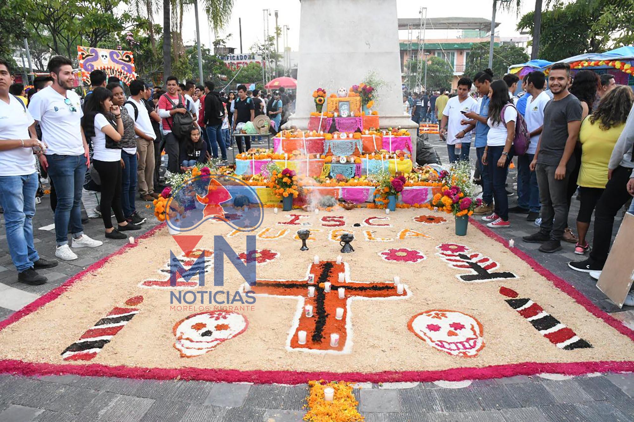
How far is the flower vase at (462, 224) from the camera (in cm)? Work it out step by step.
Edge pixels: (461, 215), (461, 236)
Physical span: about 26.3 cm
Span in pixels = 236 - 215 = 21 px
Focal length: about 430 px
Distance from the camera = focal length * physical span / span in pixels = 430 * 26.3 / 21 = 538.5 cm
